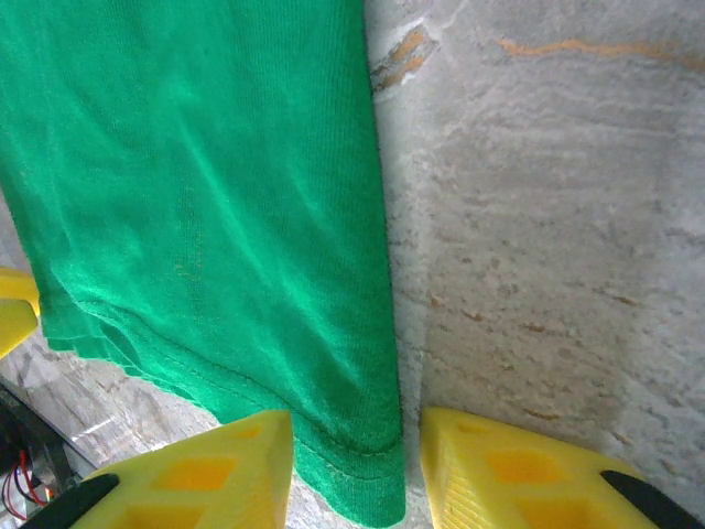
the green cloth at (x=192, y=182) lateral offset relative to the gripper (mm): 43 left
the green cloth depth along approach from the gripper tips (mm): 40
